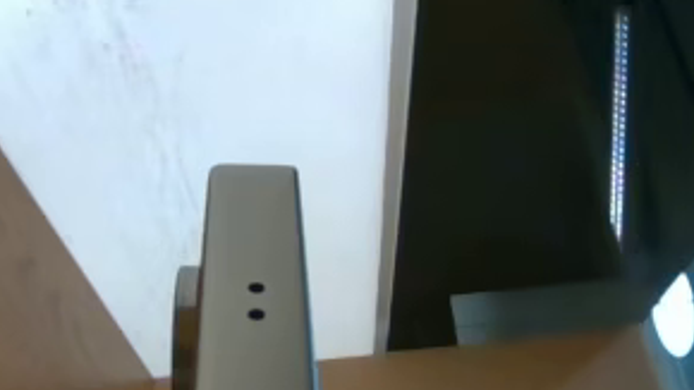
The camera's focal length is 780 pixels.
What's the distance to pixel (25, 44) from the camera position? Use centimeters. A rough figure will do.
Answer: 60 centimeters
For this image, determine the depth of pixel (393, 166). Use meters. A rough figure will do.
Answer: 0.82 meters
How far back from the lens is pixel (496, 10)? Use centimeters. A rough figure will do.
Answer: 71 centimeters
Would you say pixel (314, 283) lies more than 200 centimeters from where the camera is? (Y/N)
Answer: N
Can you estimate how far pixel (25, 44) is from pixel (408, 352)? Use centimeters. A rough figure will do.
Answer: 80 centimeters
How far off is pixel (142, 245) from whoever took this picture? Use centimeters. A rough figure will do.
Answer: 88 centimeters
